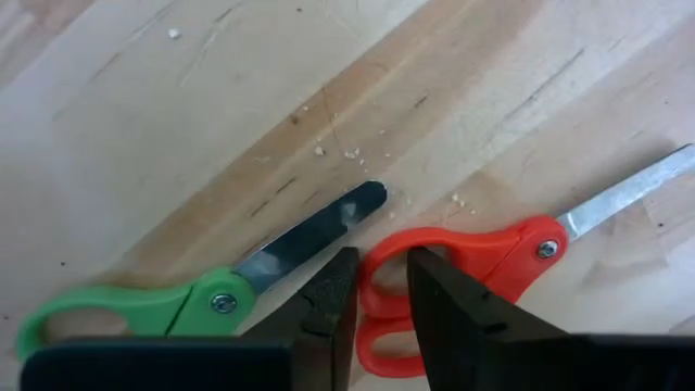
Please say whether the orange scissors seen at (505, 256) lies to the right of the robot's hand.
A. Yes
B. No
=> A
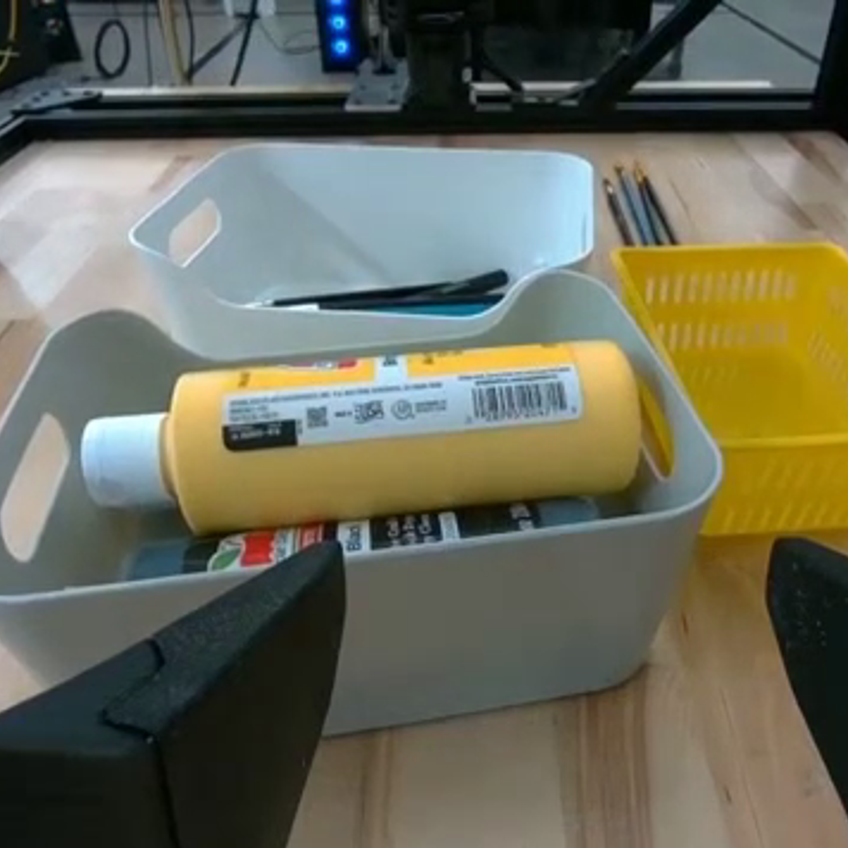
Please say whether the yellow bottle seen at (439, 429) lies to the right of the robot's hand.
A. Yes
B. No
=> B
